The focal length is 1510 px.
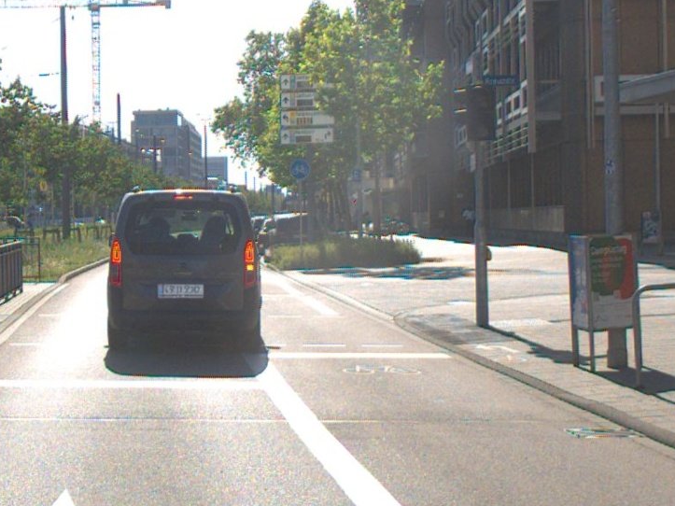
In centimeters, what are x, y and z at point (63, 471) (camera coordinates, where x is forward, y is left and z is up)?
(910, 167, -128)

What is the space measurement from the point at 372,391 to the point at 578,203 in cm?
4143

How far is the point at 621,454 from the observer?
1033 centimetres

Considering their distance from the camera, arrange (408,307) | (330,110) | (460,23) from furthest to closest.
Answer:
(460,23)
(330,110)
(408,307)

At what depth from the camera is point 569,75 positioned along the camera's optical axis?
54061 mm

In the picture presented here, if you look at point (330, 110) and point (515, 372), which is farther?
point (330, 110)

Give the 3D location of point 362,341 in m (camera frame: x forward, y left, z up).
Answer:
(18.81, -0.30, -1.03)

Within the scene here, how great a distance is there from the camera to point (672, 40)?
53801 mm

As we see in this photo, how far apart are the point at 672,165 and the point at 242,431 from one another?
4484 cm

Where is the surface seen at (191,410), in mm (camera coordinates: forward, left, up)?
(12056, 1167, -1205)

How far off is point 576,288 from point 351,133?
133 ft

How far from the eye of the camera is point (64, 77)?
61.3 meters

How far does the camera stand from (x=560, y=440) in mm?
10867

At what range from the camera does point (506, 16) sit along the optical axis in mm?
61824

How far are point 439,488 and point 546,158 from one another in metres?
51.5

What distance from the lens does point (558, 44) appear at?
55.6 meters

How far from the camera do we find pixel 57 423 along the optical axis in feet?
36.8

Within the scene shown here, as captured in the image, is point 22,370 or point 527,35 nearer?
point 22,370

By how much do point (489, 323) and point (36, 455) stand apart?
39.7 feet

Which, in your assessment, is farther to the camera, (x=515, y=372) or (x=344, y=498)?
(x=515, y=372)

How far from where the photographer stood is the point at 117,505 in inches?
320

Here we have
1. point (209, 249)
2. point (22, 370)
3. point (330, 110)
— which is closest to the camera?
point (22, 370)

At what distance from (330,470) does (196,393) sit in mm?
3988
